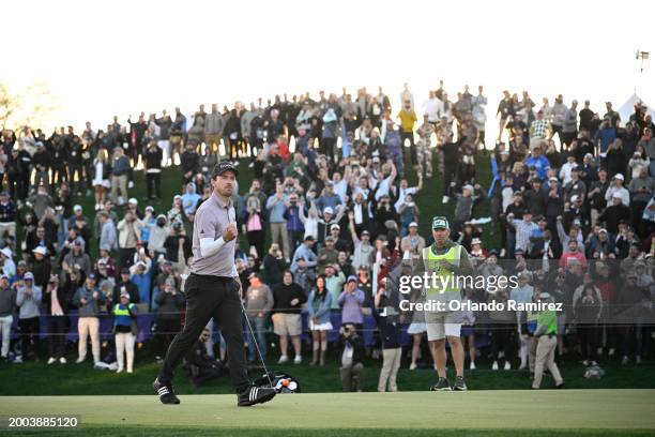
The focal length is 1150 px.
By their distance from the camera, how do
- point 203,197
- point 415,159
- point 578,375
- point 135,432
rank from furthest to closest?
point 415,159, point 203,197, point 578,375, point 135,432

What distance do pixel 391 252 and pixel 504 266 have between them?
3.52 metres

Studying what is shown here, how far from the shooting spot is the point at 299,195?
2855 centimetres

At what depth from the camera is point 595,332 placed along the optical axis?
21.9 meters

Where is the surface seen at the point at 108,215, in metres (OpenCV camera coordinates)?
(-5.77, -0.07, 30.30)

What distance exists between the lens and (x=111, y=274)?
26.2 meters

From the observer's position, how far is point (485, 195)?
3306 cm

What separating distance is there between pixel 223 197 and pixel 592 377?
42.8 ft

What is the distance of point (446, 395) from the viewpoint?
442 inches

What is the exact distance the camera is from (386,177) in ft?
96.9

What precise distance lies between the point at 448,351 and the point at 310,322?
2.98 m

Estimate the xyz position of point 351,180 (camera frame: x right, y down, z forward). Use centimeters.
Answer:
(61, -96, 2905)

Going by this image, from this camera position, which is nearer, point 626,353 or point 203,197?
point 626,353

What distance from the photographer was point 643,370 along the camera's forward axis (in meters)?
21.3

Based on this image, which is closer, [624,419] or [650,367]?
[624,419]

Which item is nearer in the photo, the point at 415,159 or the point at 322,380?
the point at 322,380

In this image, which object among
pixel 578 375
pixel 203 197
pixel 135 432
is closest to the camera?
pixel 135 432

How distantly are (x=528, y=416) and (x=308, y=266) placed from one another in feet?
54.3

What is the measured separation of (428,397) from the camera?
11.0 metres

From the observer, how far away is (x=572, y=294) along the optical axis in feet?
70.8

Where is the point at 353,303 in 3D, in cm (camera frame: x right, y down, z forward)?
(52, 168, 2266)

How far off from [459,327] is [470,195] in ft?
51.7

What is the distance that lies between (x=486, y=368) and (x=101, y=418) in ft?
46.4
